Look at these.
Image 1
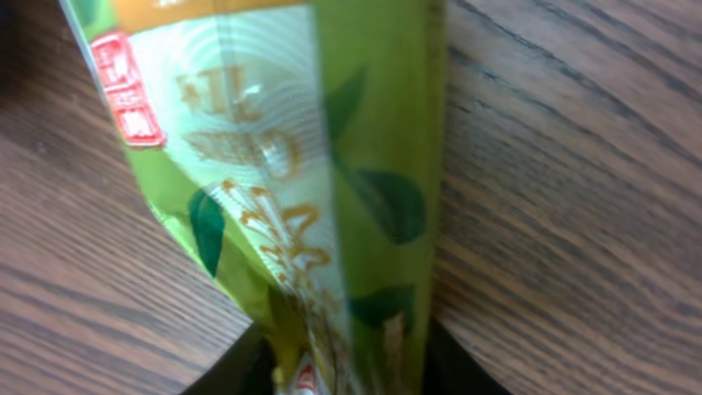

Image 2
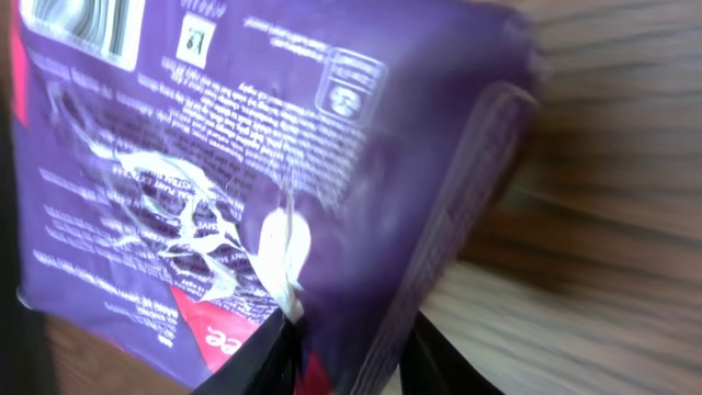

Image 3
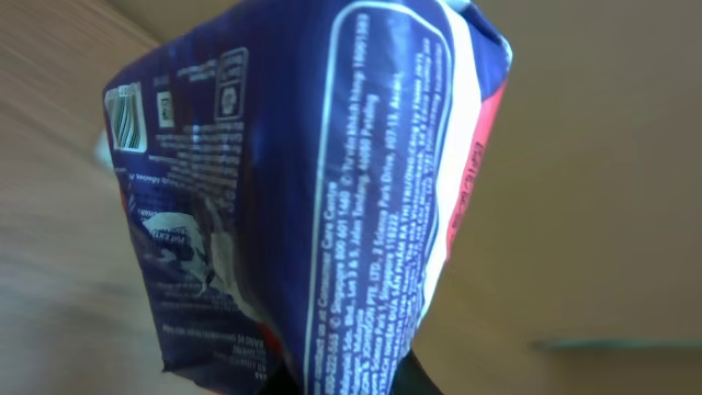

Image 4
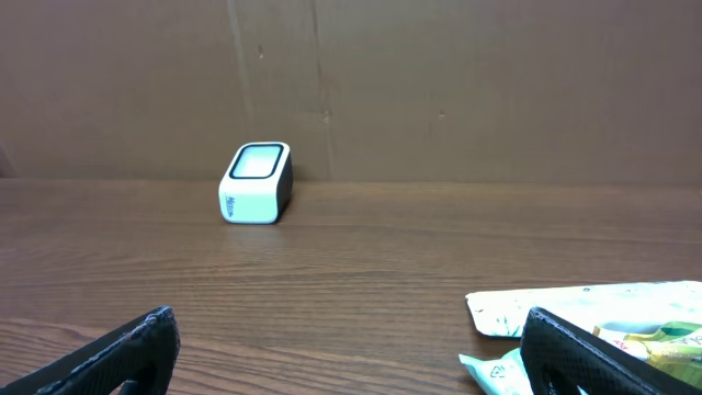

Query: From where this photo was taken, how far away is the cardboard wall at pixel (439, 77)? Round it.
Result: 55 cm.
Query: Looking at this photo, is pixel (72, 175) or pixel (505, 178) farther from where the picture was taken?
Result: Pixel (72, 175).
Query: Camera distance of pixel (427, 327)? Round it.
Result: 33 cm.
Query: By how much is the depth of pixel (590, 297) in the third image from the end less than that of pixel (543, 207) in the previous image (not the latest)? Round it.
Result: 36 cm.
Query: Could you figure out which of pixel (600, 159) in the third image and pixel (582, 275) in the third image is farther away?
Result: Pixel (582, 275) in the third image.
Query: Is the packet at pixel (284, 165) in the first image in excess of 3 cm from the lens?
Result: Yes.
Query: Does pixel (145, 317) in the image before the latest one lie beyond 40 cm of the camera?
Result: No.
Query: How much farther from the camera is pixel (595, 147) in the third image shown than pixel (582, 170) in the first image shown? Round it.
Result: 29 cm.
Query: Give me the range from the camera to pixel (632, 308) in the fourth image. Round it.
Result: 29 cm.
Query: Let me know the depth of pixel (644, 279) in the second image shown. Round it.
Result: 9 cm.
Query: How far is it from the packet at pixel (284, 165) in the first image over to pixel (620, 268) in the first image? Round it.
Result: 9 cm.
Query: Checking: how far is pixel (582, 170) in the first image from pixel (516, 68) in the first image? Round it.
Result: 3 cm.
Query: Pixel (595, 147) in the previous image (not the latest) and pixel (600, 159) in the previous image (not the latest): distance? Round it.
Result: 2 cm.
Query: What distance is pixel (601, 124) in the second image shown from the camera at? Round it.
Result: 9 cm.
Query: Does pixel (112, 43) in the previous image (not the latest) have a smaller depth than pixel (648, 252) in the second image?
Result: No.
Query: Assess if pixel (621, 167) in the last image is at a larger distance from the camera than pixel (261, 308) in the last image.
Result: Yes.
